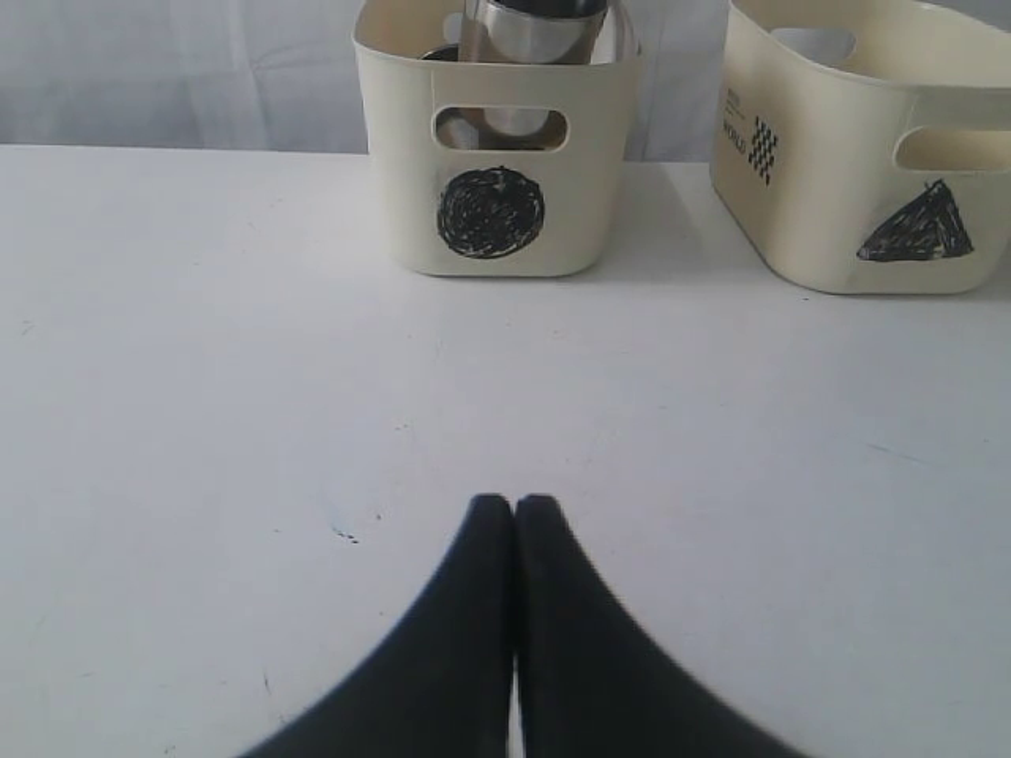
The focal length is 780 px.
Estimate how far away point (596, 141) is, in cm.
45.8
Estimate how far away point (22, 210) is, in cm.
58.0
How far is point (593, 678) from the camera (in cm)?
7.1
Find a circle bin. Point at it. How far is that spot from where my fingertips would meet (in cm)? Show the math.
Where the fingertips would meet: pixel (513, 551), depth: about 12.0 cm
Circle bin: pixel (471, 209), depth: about 47.7 cm
Forward = object depth - fingertip depth = 47.7 - 12.0 = 35.7 cm
Right of the fingertips: about -2.1 cm
Down from the fingertips: about -11.5 cm
Total distance = sqrt(forward^2 + right^2 + down^2) = sqrt(35.7^2 + (-2.1)^2 + (-11.5)^2) = 37.6 cm
